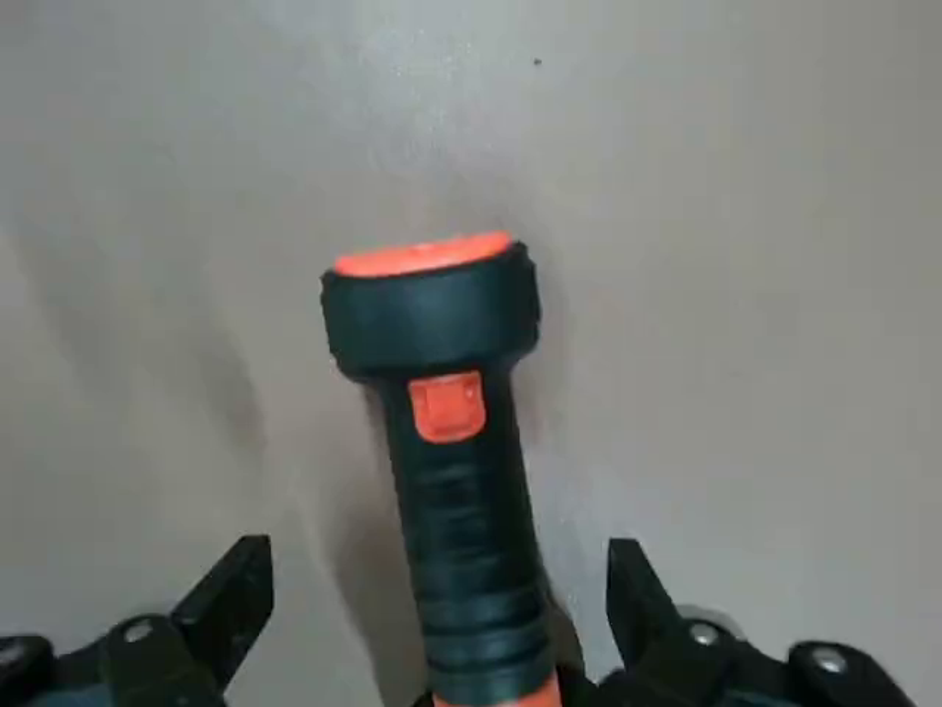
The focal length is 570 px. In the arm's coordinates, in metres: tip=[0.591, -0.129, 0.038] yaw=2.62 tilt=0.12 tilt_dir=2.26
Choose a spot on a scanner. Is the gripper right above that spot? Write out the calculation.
Scanner: at (442, 458)
Going straight down, the gripper lands at: (443, 546)
Error right in the picture ≈ -0.002 m
Error up in the picture ≈ 0.035 m
Picture right, in the arm's axes = (cos(yaw), sin(yaw)) = (cos(2.62), sin(2.62)) = (-0.867, 0.498)
Picture up, in the arm's axes = (-sin(yaw), cos(yaw)) = (-0.498, -0.867)
Move = error right × picture right + error up × picture up = -0.002 × (-0.867, 0.498) + 0.035 × (-0.498, -0.867) = (-0.016, -0.031) m
New position = tip + move = (0.591, -0.129) + (-0.016, -0.031) = (0.575, -0.160) m
Length of the move = √((-0.016)² + (-0.031)²) = 0.035 m
Lined up (within 0.02 m)? 0.035 ≥ 0.02, so no
